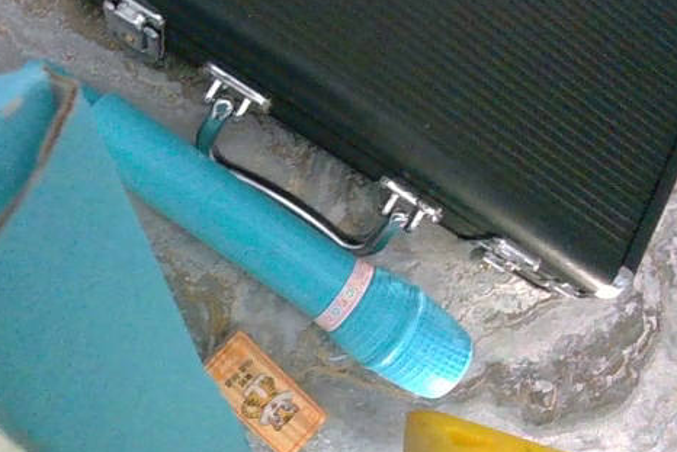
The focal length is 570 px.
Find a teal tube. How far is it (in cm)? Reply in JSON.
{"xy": [278, 249], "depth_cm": 24.6}
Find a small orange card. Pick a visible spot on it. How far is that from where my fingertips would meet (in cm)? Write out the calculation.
Where the fingertips would meet: at (314, 442), depth ≈ 9.3 cm
Small orange card: at (265, 396), depth ≈ 26.2 cm
Ahead = object depth − fingertip depth = 26.2 − 9.3 = 16.9 cm
Right of the fingertips ≈ -2.1 cm
Down from the fingertips ≈ 4.3 cm
Total distance = √(ahead² + right² + down²) = √(16.9² + (-2.1)² + 4.3²) = 17.6 cm
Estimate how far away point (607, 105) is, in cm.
25.6
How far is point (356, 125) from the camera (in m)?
0.232
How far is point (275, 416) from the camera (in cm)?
26.3
